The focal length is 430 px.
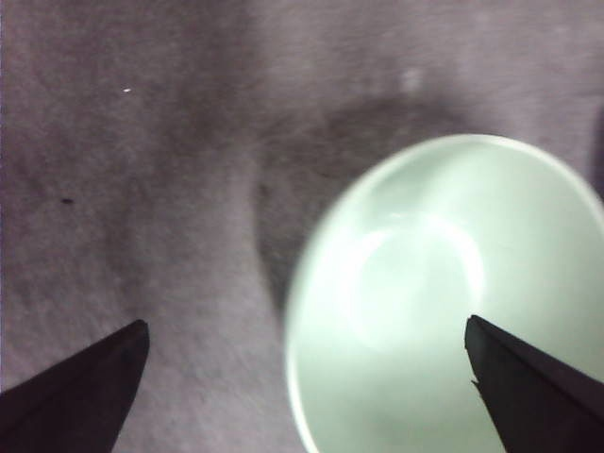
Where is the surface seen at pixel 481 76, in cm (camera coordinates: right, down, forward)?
(8.4, -7.3, 20.9)

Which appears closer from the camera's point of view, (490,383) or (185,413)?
(490,383)

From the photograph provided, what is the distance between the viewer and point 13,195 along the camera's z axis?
0.531 ft

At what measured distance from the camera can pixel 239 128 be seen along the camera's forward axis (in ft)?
0.60

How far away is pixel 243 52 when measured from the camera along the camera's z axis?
180mm

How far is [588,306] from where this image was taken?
18.6 centimetres

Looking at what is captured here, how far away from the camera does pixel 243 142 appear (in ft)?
0.60

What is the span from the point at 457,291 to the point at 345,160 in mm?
85

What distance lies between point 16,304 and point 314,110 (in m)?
0.14

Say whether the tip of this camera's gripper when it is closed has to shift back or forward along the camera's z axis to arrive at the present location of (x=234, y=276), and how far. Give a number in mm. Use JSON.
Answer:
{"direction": "forward", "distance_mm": 62}

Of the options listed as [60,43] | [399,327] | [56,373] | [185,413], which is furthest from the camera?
[399,327]

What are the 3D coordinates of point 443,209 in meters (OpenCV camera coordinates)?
(0.065, -0.009, 0.208)

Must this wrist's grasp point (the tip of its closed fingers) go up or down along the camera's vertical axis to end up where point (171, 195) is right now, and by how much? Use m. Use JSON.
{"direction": "up", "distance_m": 0.042}

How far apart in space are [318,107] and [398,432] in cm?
15.2

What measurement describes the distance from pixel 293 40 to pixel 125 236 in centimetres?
10.9

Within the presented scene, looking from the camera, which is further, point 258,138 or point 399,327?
point 399,327

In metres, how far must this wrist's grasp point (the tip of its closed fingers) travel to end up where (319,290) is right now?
0.07

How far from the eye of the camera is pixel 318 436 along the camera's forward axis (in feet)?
0.51

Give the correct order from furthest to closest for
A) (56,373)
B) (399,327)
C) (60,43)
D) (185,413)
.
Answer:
(399,327)
(185,413)
(60,43)
(56,373)

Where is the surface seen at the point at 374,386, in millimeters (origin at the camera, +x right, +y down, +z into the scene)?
(30, 74, 200)

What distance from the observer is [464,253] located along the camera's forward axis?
0.702 ft

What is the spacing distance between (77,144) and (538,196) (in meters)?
0.19

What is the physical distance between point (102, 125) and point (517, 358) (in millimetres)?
161

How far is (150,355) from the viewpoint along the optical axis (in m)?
0.18

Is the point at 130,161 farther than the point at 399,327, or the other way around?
the point at 399,327

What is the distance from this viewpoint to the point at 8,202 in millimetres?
161

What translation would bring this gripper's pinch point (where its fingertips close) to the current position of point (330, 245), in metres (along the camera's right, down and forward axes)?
(0.009, -0.021, 0.072)
